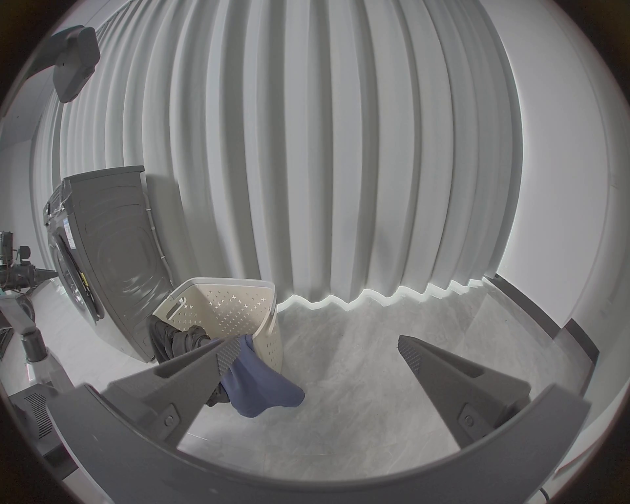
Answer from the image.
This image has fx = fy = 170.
1. Determine whether the dark blue garment seen at (259, 389) or the cream laundry basket seen at (222, 283) is closer to the camera.
The dark blue garment.
2. Which of the black garment seen at (173, 340) and the spot at (449, 280) is at the front, depth-wise?
The black garment seen at (173, 340).
3. The dark blue garment seen at (259, 389) to the black garment seen at (173, 340), how far, in centimetres?
26.7 cm.
4. Quick one: depth of the spot at (372, 150), in centimetres?
68.7 cm.
5. How far are the cream laundry basket seen at (222, 283) and the spot at (379, 334) from each other, in centimetres?
71.9 cm.
6. Report the depth value at the spot at (379, 334). (Unit: centimetres)
73.6 cm.
